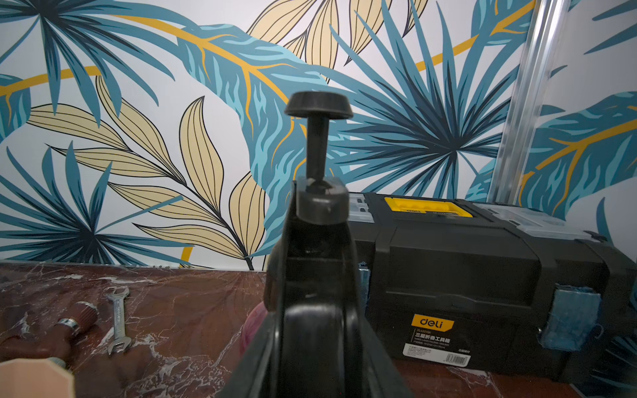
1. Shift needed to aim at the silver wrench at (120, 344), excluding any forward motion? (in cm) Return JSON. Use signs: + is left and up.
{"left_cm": 27.2, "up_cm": -22.7}
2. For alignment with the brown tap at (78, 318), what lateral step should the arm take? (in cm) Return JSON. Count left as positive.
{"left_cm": 33.7}
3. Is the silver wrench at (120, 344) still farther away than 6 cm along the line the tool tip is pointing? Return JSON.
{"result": true}
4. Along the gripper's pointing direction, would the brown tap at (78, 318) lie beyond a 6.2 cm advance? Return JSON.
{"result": true}
